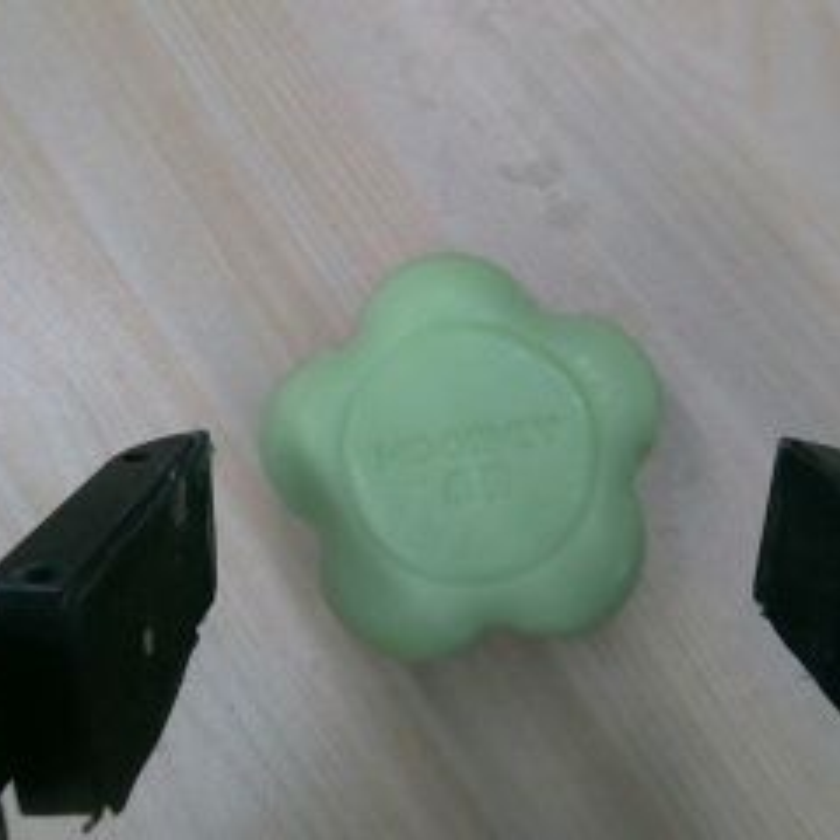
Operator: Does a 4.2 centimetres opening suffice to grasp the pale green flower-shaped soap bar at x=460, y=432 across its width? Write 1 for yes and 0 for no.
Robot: 0
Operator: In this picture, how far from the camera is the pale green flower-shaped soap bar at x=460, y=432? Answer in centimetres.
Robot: 11.3 centimetres
